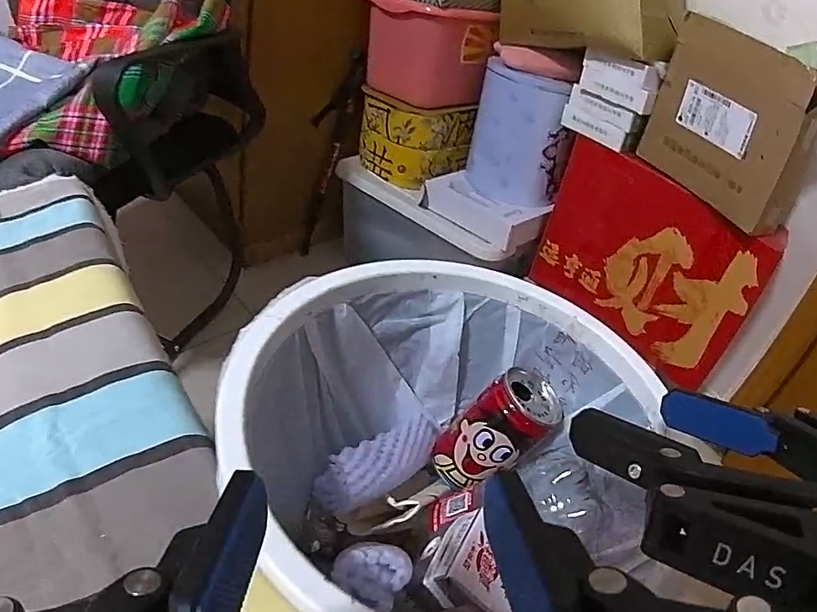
Want the white bin at (265, 401) farther from the image centre? Push it from which side, left or right?
Answer: right
Is the pixel column number of the white bin at (265, 401) lower than that of the image's centre column?
Answer: yes
